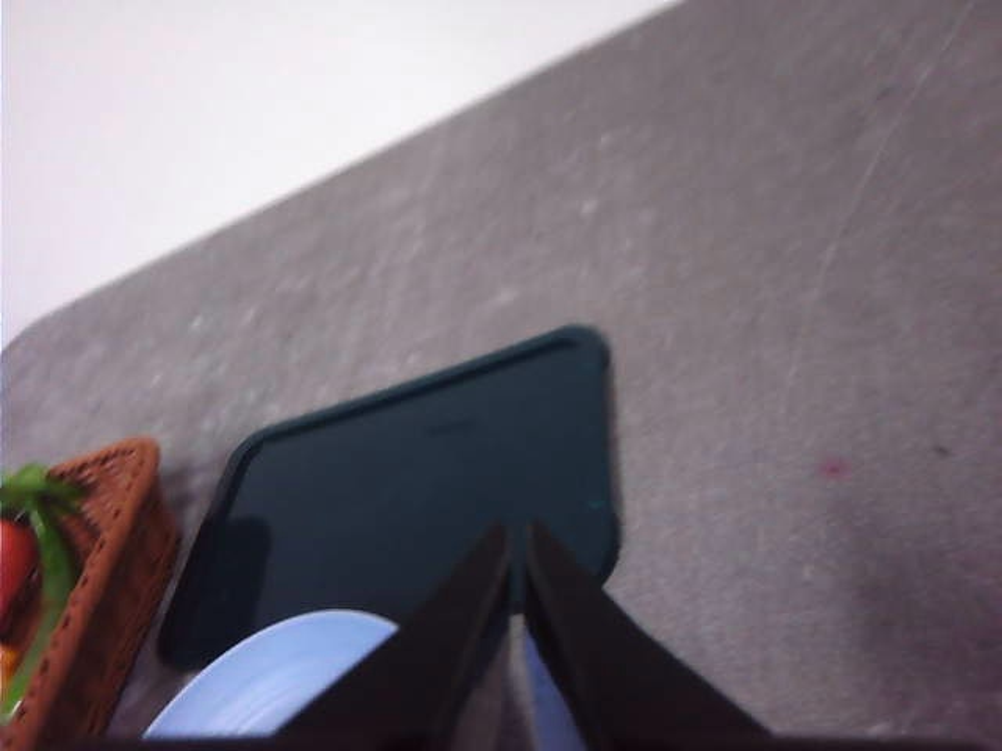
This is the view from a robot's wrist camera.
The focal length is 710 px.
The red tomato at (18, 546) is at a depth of 42 cm.
